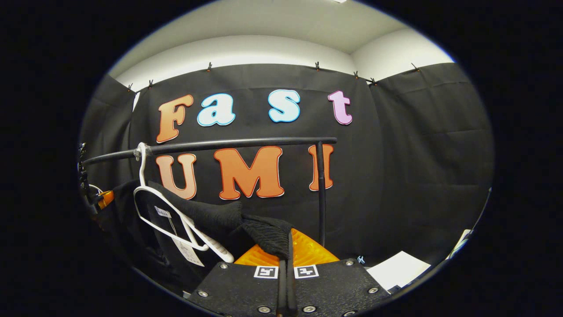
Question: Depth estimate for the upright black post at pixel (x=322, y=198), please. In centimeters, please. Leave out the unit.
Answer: 35.8

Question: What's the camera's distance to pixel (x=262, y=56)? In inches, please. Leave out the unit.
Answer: 33.3

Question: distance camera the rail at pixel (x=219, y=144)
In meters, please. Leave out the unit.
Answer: 0.250

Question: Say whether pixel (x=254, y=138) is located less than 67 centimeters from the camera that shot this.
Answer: Yes.

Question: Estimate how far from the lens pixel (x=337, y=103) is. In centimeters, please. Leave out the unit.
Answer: 89.3

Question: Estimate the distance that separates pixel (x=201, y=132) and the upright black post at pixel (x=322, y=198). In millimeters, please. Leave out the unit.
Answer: 746

